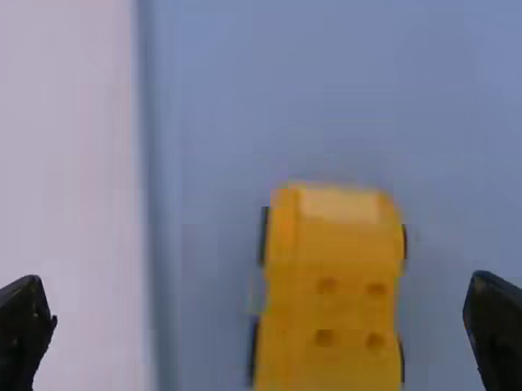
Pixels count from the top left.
- the yellow car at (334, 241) lateral side relative to the gripper: Right
- the yellow car depth (from camera): 15.8 centimetres
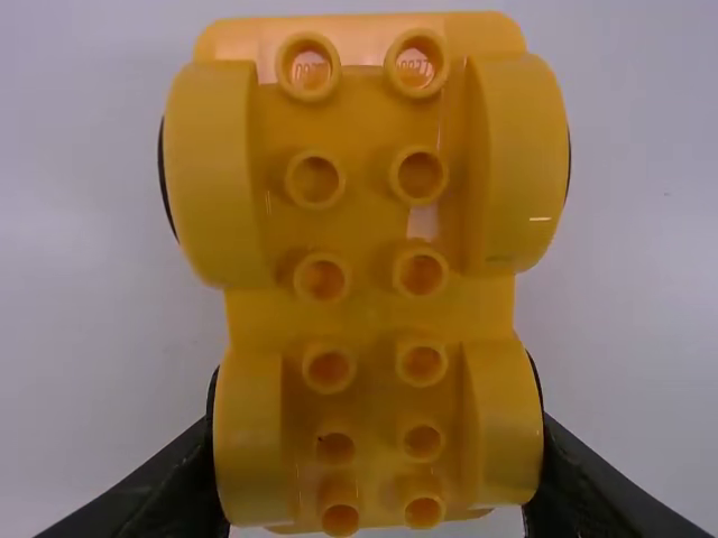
- the yellow wheeled block depth (from camera): 6.7 centimetres
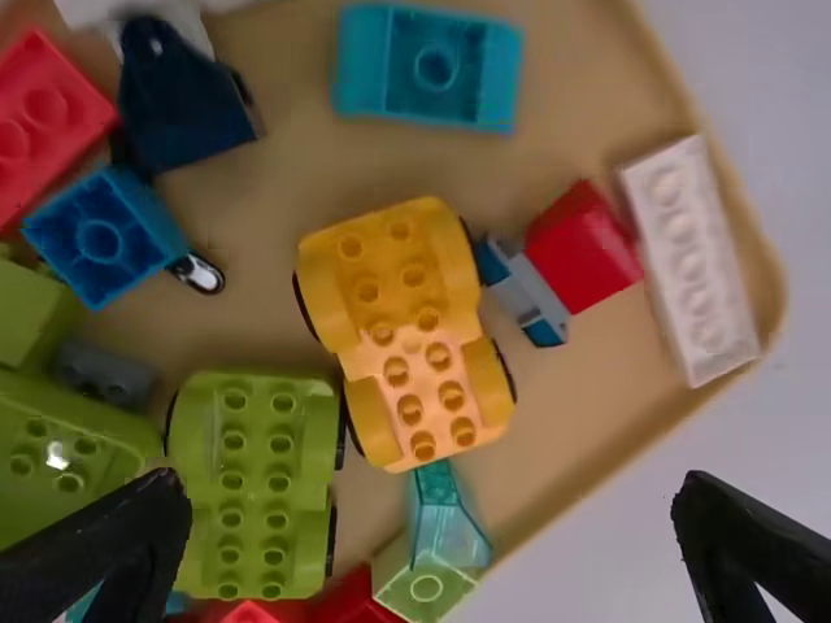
- the yellow wheeled block at (387, 279) depth (from camera): 17.0 centimetres
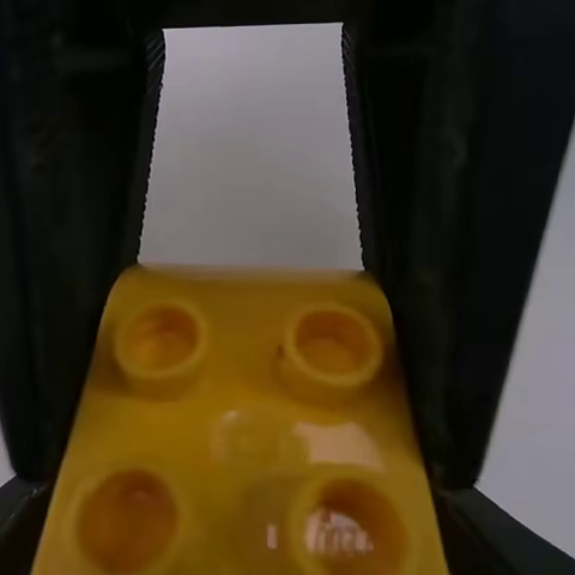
- the studded yellow block depth (from camera): 5.6 centimetres
